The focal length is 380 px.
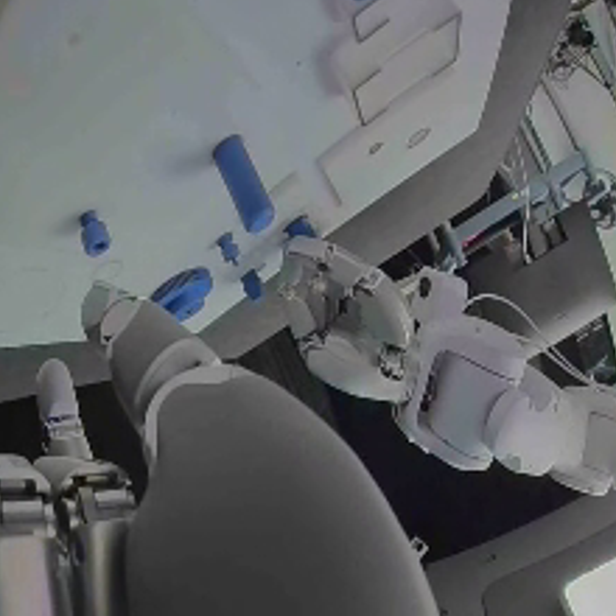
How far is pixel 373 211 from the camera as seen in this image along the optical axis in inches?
18.74

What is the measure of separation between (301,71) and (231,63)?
5.3 centimetres

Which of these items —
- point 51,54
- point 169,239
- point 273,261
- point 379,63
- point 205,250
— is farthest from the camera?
point 273,261

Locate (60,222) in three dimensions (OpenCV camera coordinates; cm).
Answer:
(-10.4, -3.5, 14.1)

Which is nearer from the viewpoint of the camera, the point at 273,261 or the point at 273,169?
the point at 273,169

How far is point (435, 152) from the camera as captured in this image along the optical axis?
0.39 metres

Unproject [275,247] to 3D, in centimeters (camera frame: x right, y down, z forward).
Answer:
(-3.0, -4.7, 37.9)

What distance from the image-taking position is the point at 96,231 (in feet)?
0.48

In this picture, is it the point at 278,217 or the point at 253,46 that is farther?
the point at 278,217

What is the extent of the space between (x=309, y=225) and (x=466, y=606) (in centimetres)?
270.7

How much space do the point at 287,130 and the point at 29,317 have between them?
19.0 cm

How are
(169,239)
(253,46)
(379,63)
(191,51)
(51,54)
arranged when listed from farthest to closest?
(169,239)
(379,63)
(253,46)
(191,51)
(51,54)

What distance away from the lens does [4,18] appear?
67 millimetres

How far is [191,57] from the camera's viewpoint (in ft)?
0.42

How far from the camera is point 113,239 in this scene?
18.3 cm

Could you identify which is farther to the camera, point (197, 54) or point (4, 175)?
point (197, 54)

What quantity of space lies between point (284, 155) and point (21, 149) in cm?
16.8

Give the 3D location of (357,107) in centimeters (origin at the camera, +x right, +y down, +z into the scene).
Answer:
(3.1, -8.6, 20.5)

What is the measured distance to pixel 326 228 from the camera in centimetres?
40.7

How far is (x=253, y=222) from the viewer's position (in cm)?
17.2

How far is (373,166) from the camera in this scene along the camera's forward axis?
33.0 centimetres

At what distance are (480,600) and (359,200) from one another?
8.719ft

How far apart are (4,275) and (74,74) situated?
11.5 centimetres
